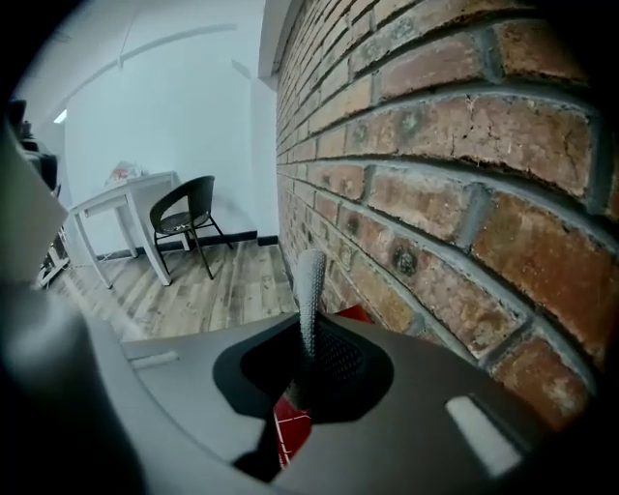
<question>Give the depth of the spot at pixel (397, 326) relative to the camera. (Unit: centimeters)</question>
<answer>Around 14 centimeters.</answer>
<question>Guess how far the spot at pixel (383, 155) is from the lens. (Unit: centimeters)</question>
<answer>Close to 13 centimeters.</answer>
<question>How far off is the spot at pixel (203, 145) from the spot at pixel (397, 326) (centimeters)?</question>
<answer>~152 centimeters</answer>
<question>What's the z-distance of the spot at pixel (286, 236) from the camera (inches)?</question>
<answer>Roughly 35 inches.</answer>
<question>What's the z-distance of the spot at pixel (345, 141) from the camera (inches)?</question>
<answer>Around 7 inches.</answer>
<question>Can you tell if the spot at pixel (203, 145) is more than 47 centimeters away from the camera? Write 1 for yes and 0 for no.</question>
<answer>1</answer>
